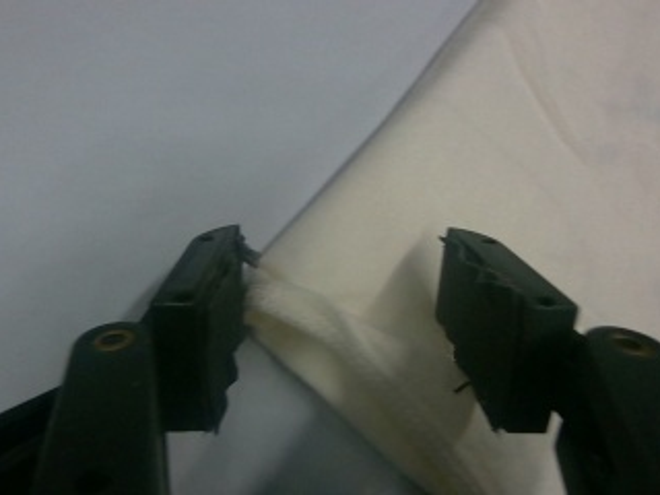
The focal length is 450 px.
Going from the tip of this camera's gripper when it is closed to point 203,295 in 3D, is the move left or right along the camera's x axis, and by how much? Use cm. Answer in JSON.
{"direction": "left", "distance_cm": 2.3}

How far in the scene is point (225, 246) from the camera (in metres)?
0.085

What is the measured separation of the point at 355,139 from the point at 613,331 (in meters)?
0.086

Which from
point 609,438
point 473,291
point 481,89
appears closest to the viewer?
point 609,438

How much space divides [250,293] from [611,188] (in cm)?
12.0

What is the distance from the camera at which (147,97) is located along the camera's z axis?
0.129 m

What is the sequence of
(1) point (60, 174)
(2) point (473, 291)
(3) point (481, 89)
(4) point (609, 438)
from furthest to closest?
(3) point (481, 89), (1) point (60, 174), (2) point (473, 291), (4) point (609, 438)

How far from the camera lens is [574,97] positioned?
0.160 m

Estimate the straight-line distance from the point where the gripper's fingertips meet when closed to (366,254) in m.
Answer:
0.012

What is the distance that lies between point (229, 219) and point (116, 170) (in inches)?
1.33

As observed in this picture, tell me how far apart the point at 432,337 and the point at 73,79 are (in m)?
0.123

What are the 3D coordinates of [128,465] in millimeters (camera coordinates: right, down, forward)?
(-21, 23, 46)

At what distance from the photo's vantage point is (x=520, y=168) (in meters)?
0.141

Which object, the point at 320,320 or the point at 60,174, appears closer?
the point at 320,320

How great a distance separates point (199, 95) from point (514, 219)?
0.327 ft

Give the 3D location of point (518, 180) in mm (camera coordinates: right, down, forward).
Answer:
(57, -20, 139)

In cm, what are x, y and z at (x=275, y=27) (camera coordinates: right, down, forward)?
(-1.9, -7.5, 15.1)

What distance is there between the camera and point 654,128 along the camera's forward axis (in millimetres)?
160

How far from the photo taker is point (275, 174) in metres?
0.125

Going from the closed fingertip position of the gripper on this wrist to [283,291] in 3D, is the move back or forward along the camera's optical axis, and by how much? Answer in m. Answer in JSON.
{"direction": "back", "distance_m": 0.020}

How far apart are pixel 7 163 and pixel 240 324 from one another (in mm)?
81

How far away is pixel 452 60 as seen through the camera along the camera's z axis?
0.158m

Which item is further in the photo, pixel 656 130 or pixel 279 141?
pixel 656 130

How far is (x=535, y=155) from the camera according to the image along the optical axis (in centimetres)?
14.5

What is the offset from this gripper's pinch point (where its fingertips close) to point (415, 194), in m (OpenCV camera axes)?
(0.021, -0.017, 0.016)

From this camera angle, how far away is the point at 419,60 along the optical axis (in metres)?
0.156

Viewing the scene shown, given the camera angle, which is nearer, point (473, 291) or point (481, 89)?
point (473, 291)
